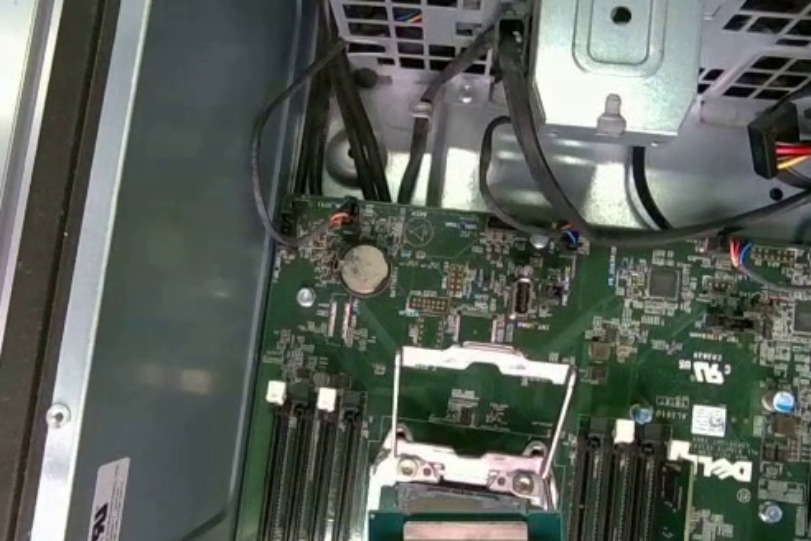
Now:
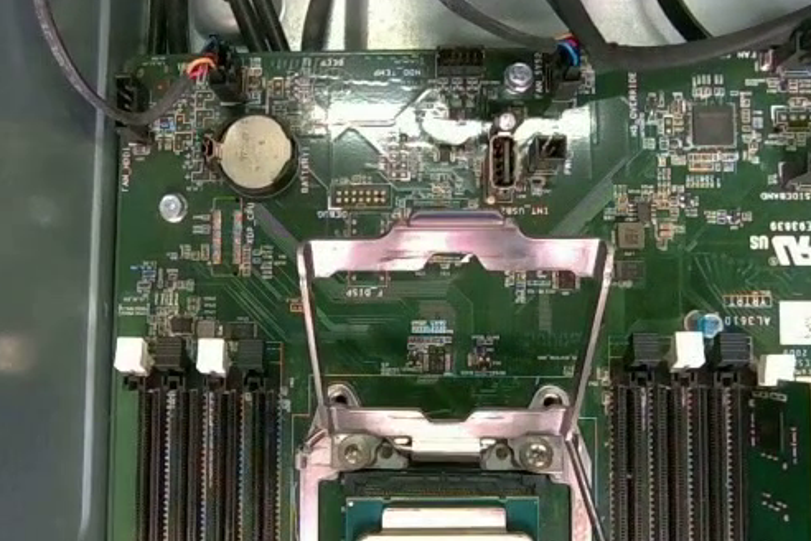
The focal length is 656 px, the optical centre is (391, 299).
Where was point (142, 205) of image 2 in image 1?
[285, 292]
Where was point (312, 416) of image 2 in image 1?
[381, 443]
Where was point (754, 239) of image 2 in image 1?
[681, 362]
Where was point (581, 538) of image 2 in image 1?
out of view
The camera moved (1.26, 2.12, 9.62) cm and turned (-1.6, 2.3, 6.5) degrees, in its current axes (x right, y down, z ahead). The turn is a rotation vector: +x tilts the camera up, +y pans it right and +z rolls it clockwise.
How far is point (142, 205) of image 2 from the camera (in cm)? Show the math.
In image 1: (285, 292)
Lens distortion: small
With the camera's turn undone = (285, 292) rotated by (1.6, -2.3, -6.5) degrees = (257, 287)
Parallax in x = 257 - 142 = 115 px
Pixels from centre = 257 - 391 = -134 px
Depth = (focal length * move right - pixels from centre * move ahead) / parallax = (656 * 1.26 - (-134) * 9.62) / 115 = (826.56 - (-1289.08)) / 115 = 2115.64 / 115 = 18.4 cm
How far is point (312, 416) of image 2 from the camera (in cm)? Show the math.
In image 1: (381, 443)
Lens distortion: small
With the camera's turn undone = (381, 443) rotated by (1.6, -2.3, -6.5) degrees = (370, 426)
Parallax in x = 370 - 312 = 58 px
Pixels from centre = 370 - 391 = -21 px
Depth = (focal length * move right - pixels from centre * move ahead) / parallax = (656 * 1.26 - (-21) * 9.62) / 58 = (826.56 - (-202.02)) / 58 = 1028.58 / 58 = 17.7 cm
